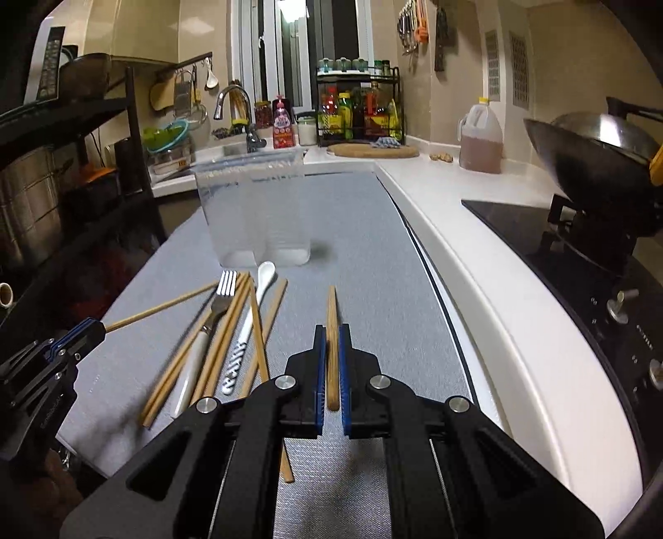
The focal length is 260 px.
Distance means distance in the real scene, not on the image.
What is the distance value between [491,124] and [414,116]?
0.396 metres

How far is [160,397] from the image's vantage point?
17.7 centimetres

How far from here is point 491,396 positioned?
16.6 cm

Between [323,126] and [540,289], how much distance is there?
1.103 meters

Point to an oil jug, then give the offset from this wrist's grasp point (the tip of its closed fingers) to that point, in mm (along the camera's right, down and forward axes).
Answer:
[480,139], offset (452, -436, 472)

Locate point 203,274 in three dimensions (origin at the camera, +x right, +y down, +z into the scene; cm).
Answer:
(-19.3, 0.6, 35.1)

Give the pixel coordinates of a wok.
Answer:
[592,158]

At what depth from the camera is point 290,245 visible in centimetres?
35.0

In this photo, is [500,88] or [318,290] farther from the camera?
[500,88]

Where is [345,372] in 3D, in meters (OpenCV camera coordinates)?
(0.005, 0.037, 0.088)

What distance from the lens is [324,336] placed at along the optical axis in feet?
0.374

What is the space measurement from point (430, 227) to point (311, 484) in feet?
1.035

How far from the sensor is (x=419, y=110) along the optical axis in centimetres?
82.0

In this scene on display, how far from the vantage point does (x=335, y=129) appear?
1029mm

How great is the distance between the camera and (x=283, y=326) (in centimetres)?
26.1

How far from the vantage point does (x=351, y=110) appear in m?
1.019

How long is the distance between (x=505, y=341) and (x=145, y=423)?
1.027 feet

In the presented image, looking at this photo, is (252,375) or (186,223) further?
(186,223)

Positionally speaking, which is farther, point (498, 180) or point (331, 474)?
point (498, 180)
